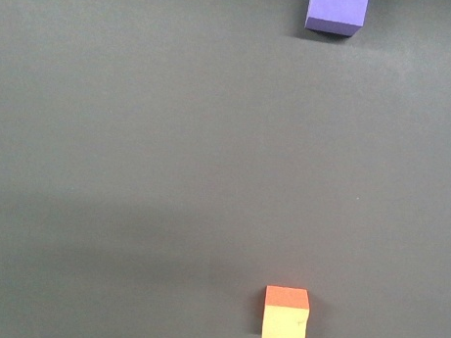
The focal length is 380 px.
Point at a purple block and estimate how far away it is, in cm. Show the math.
Position in the image: (339, 9)
Edges: (308, 4), (365, 14)
Span in pixels = sqrt((365 - 308)^2 + (14 - 4)^2) = 58 px
Physical span: about 6.3 cm
Distance = focal length * physical span / span in pixels = 380 * 6.3 / 58 = 41.3 cm
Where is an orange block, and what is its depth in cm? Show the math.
Position in the image: (286, 317)
Edges: (263, 314), (307, 319)
Span in pixels = sqrt((307 - 263)^2 + (319 - 314)^2) = 44 px
Physical span: about 6.0 cm
Distance = focal length * physical span / span in pixels = 380 * 6.0 / 44 = 51.8 cm
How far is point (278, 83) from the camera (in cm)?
48.9
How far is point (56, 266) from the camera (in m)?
0.572
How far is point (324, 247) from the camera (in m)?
0.549
